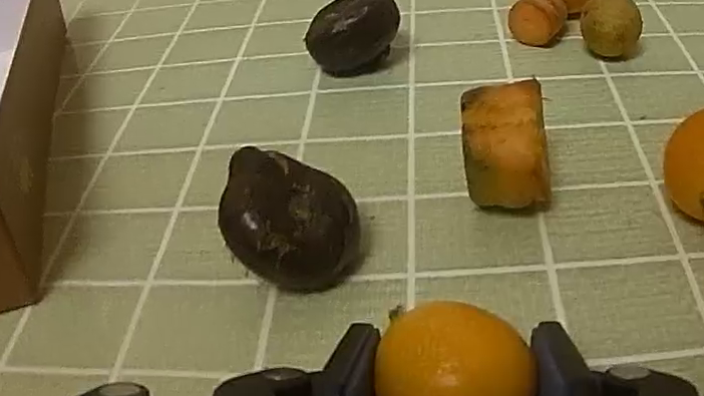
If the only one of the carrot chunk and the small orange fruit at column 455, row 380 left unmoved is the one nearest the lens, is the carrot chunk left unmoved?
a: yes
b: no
b
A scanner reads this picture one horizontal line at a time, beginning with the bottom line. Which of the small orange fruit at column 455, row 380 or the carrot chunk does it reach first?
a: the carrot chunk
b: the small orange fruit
b
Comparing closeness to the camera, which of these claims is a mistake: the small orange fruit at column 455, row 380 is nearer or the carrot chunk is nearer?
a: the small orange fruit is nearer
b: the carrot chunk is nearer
b
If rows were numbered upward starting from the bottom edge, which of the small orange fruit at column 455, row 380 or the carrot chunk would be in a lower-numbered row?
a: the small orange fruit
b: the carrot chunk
a
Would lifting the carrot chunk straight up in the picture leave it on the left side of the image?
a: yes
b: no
b
